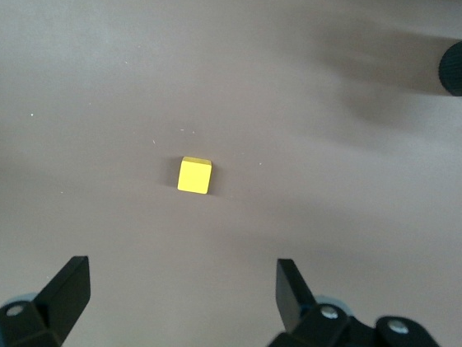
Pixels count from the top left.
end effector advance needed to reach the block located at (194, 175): 0.359 metres
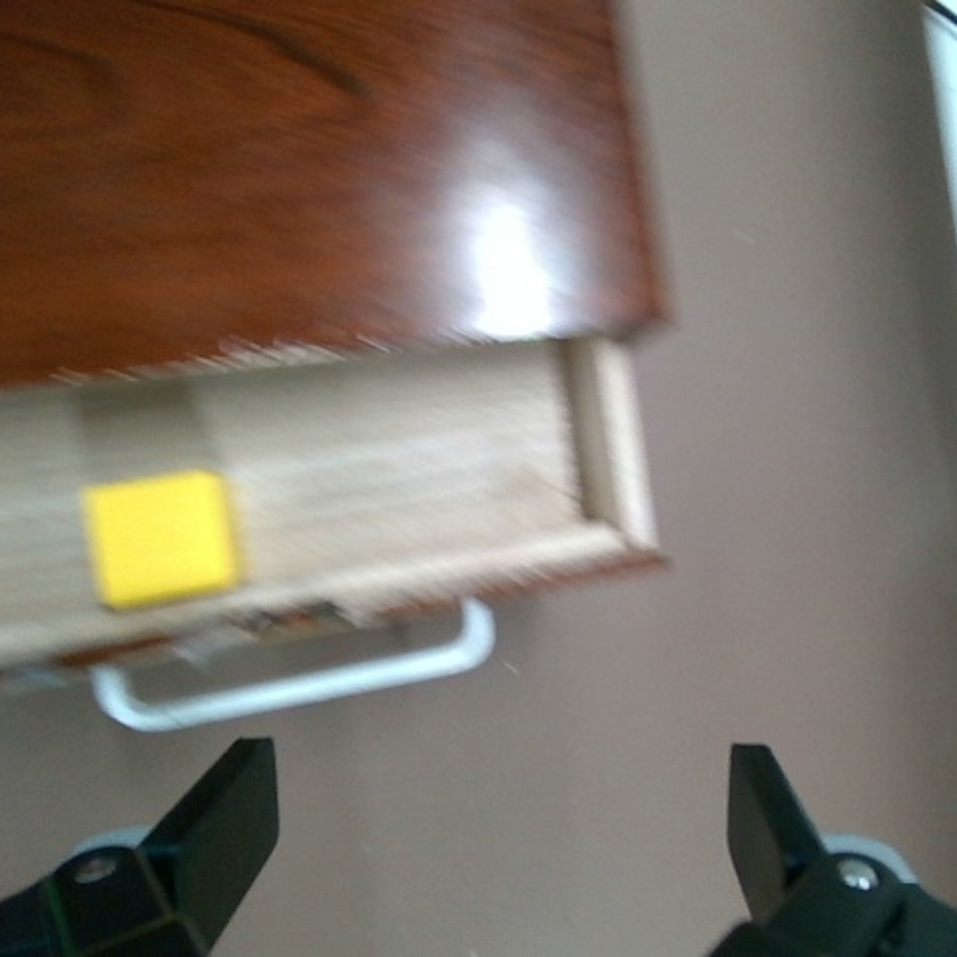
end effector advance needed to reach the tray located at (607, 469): 0.221 metres
